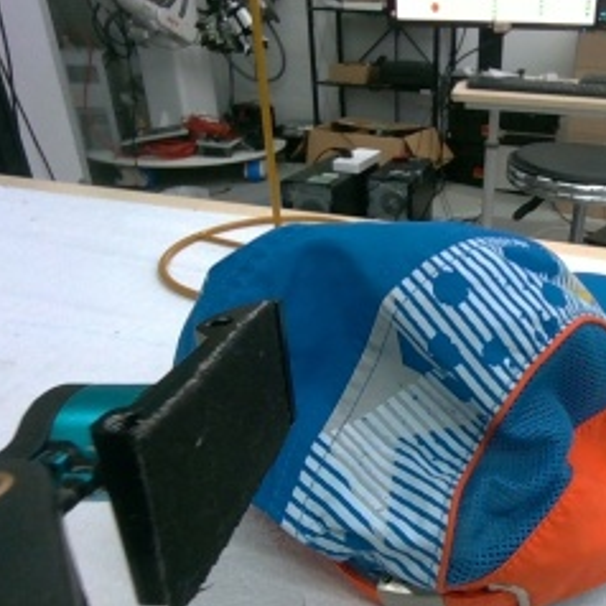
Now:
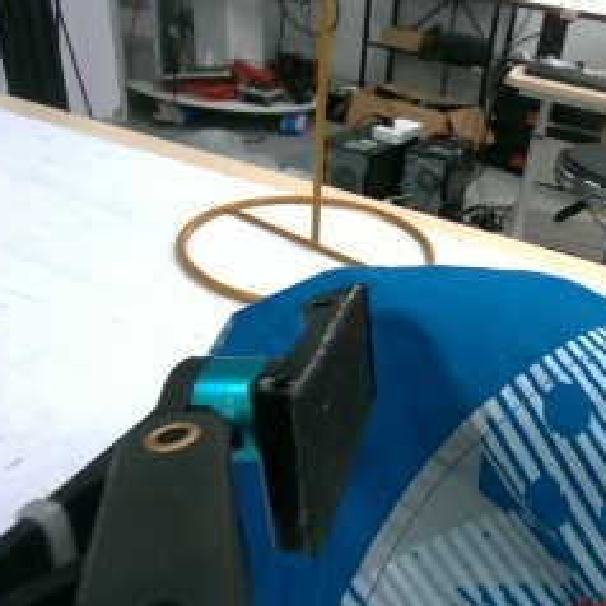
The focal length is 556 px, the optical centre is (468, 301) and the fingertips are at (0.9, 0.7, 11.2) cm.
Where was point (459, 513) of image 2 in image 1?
[393, 385]
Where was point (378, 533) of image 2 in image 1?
[335, 407]
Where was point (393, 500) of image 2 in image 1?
[343, 383]
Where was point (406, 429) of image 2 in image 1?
[344, 328]
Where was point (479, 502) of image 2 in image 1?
[406, 373]
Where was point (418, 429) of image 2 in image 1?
[353, 325]
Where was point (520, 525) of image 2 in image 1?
[435, 382]
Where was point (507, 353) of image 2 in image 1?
[405, 257]
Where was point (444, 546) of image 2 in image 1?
[386, 410]
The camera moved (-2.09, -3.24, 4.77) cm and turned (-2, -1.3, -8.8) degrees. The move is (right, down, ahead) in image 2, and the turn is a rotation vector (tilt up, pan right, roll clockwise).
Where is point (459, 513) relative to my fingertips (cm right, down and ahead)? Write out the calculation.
In image 1: (393, 385)
Lens distortion: small
Corrected for the turn = (393, 385) rotated by (2, 1.3, 8.8) degrees = (396, 354)
Parallax in y = 354 - 513 = -159 px
Pixels from centre = 354 - 301 = 53 px
Depth = (focal length × move down - pixels from centre × move ahead) / parallax = (556 × (-3.24) - 53 × 4.77) / (-159) = (-1801.44 - 252.81) / (-159) = -2054.25 / (-159) = 12.9 cm
Right of the camera = (x - centre x) × depth / focal length = (459 - 468) × 12.9 / 556 = -0.2 cm
Down from the camera = (y - centre y) × depth / focal length = (513 - 301) × 12.9 / 556 = 4.9 cm
Offset = (right, down, depth) - fingertips = (-0.2, 4.9, 12.9) - (0.9, 0.7, 11.2) = (-1.1, 4.2, 1.7) cm
Between the fingers? no
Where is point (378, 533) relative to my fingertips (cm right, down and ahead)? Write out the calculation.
In image 1: (335, 407)
Lens distortion: small
Corrected for the turn = (335, 407) rotated by (2, 1.3, 8.8) degrees = (336, 366)
Parallax in y = 366 - 533 = -167 px
Pixels from centre = 366 - 301 = 65 px
Depth = (focal length × move down - pixels from centre × move ahead) / parallax = (556 × (-3.24) - 65 × 4.77) / (-167) = (-1801.44 - 310.05) / (-167) = -2111.49 / (-167) = 12.6 cm
Right of the camera = (x - centre x) × depth / focal length = (378 - 468) × 12.6 / 556 = -2.0 cm
Down from the camera = (y - centre y) × depth / focal length = (533 - 301) × 12.6 / 556 = 5.3 cm
Offset = (right, down, depth) - fingertips = (-2.0, 5.3, 12.6) - (0.9, 0.7, 11.2) = (-2.9, 4.6, 1.4) cm
Between the fingers? no
